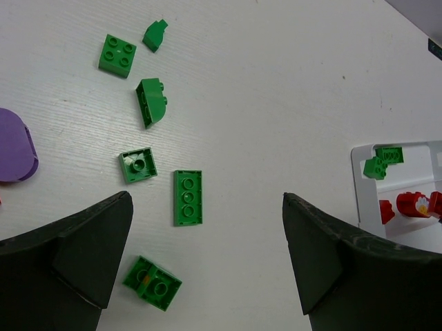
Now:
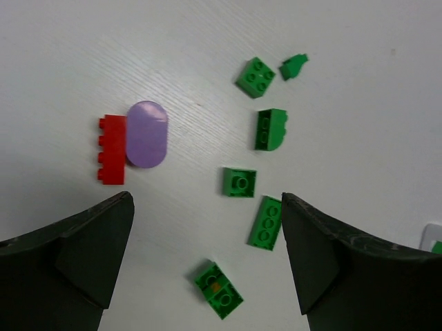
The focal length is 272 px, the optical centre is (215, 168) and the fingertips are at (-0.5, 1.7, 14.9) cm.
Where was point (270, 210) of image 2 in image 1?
[184, 183]
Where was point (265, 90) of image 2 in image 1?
[131, 65]
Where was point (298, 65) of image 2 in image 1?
[159, 33]
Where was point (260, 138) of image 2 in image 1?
[145, 115]
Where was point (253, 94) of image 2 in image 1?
[122, 74]
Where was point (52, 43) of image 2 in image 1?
out of view
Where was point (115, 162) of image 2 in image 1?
out of view
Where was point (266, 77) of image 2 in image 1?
[126, 51]
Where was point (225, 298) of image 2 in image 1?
[160, 287]
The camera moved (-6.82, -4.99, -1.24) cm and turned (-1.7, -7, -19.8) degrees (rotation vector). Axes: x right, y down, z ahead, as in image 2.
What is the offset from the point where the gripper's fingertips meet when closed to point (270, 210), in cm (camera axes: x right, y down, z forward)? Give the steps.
In image 1: (184, 183)
Lens distortion: small
Without the rotation = (184, 183) rotated by (1.7, 7, 19.8) degrees = (215, 169)
Disparity in x = 215 − 270 = -55 px
Pixels from centre = 215 − 215 = 0 px
Depth = (focal length × move right − pixels from centre × move ahead) ÷ disparity = (272 × (-6.82) − 0 × (-1.24)) ÷ (-55) = (-1855.04 − 0) ÷ (-55) = -1855.04 ÷ (-55) = 33.7 cm
Right of the camera = (x − centre x) × depth ÷ focal length = (270 − 215) × 33.7 ÷ 272 = 6.8 cm
Down from the camera = (y − centre y) × depth ÷ focal length = (210 − 168) × 33.7 ÷ 272 = 5.2 cm
Offset = (right, down, depth) − fingertips = (6.8, 5.2, 33.7) − (-0.5, 1.7, 14.9) = (7.3, 3.5, 18.8) cm
Between the fingers? no
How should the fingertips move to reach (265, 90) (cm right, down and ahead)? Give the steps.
In image 1: (131, 65)
Lens distortion: small
Without the rotation = (131, 65) rotated by (1.7, 7, 19.8) degrees = (205, 41)
Disparity in x = 205 − 265 = -60 px
Pixels from centre = 205 − 215 = -10 px
Depth = (focal length × move right − pixels from centre × move ahead) ÷ disparity = (272 × (-6.82) − (-10) × (-1.24)) ÷ (-60) = (-1855.04 − 12.4) ÷ (-60) = -1867.44 ÷ (-60) = 31.1 cm
Right of the camera = (x − centre x) × depth ÷ focal length = (265 − 215) × 31.1 ÷ 272 = 5.7 cm
Down from the camera = (y − centre y) × depth ÷ focal length = (90 − 168) × 31.1 ÷ 272 = -8.9 cm
Offset = (right, down, depth) − fingertips = (5.7, -8.9, 31.1) − (-0.5, 1.7, 14.9) = (6.2, -10.6, 16.2) cm
Between the fingers? no
